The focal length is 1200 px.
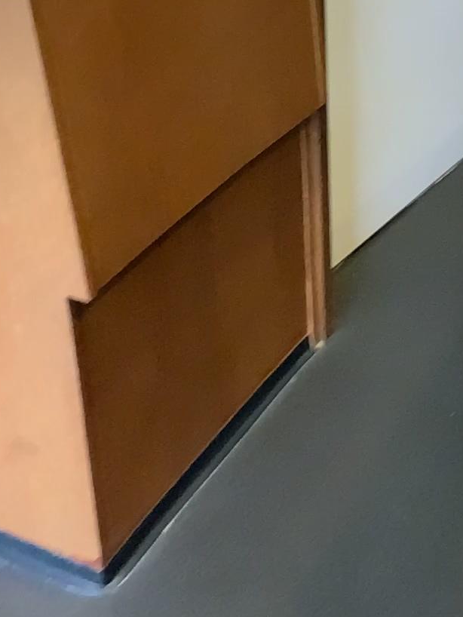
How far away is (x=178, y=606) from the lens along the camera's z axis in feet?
5.57

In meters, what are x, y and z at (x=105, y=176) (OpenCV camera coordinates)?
(-0.15, -0.16, 1.46)

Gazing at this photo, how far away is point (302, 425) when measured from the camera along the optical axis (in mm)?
1998

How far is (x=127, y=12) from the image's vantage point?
143 cm

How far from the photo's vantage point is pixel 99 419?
167cm

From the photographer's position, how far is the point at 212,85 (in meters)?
1.64

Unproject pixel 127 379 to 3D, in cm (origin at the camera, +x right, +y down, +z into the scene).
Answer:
(-14, 10, 169)

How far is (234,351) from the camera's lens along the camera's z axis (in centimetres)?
196

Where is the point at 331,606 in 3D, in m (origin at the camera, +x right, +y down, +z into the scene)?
(0.14, 0.40, 1.68)

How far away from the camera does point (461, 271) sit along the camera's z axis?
2352mm

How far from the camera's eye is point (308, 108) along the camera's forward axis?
1.93 m

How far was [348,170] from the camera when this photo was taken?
2.22m
